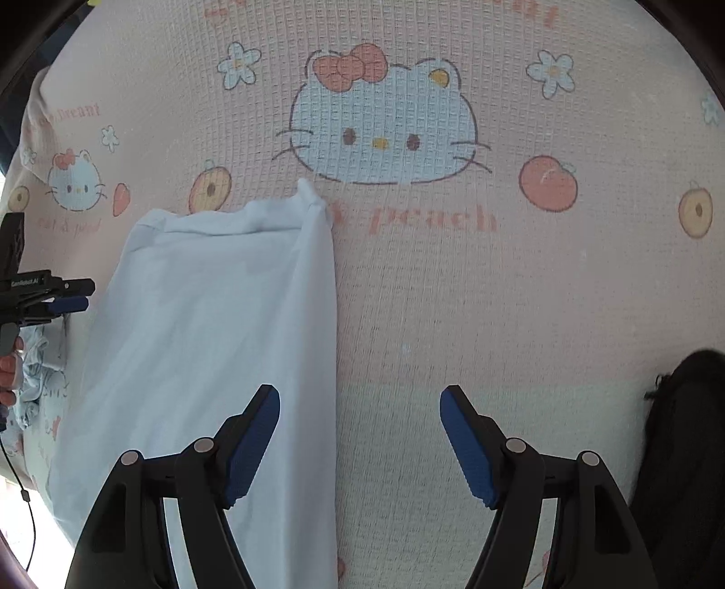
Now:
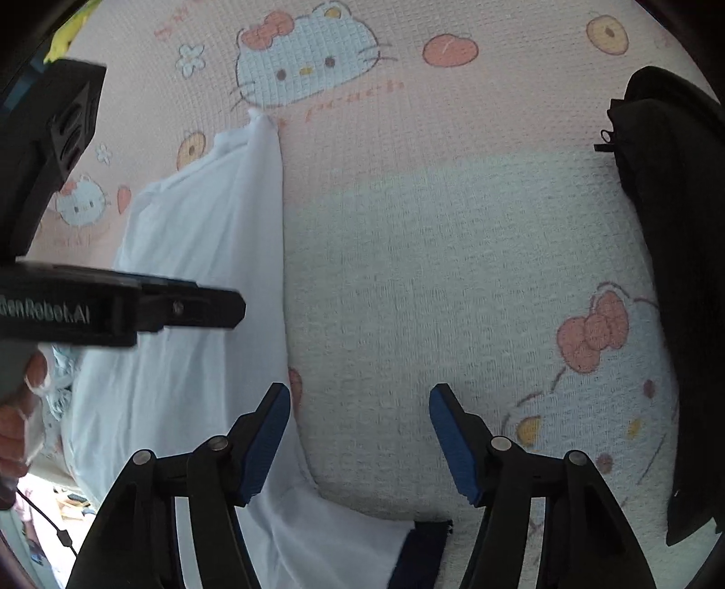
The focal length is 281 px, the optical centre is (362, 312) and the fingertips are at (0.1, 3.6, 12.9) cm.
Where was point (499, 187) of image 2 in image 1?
[557, 429]
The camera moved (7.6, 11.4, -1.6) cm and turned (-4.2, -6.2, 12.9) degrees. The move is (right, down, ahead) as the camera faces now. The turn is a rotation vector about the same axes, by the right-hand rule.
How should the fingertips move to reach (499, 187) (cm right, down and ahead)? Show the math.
Same point in image 1: (557, 429)
Lens distortion: too large to triangulate
Estimated depth ≈ 15.7 cm
Right of the camera ≈ 9.1 cm
Down from the camera ≈ -8.3 cm
From the fingertips = (right, down, depth) - fingertips = (9.1, -8.3, 15.7) - (0.1, 3.6, 12.9) = (9.0, -11.9, 2.8) cm
Is that point where the fingertips would close? no
